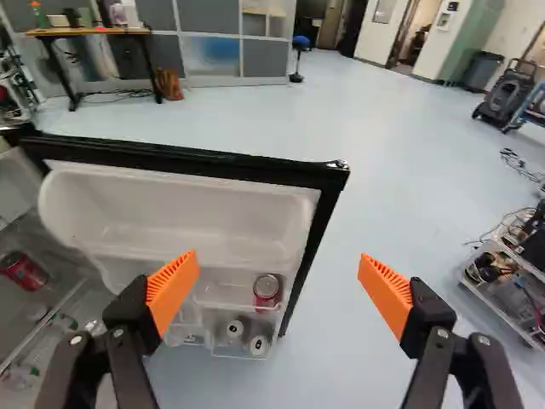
What's the camera's distance to the spot at (335,326)? 0.87 meters.
What's the distance to the spot at (221,18) from the camera position? 2.75 meters.
Does the spot at (148,388) appear deeper in the image than the spot at (370,83)? No.
Along the viewing direction, how far away is the spot at (378,114)? 3.04 meters.
Is the camera more than 0.2 meters away from the spot at (132,360)? No.
Is it more than 5 meters from the camera to the spot at (134,31)? No.
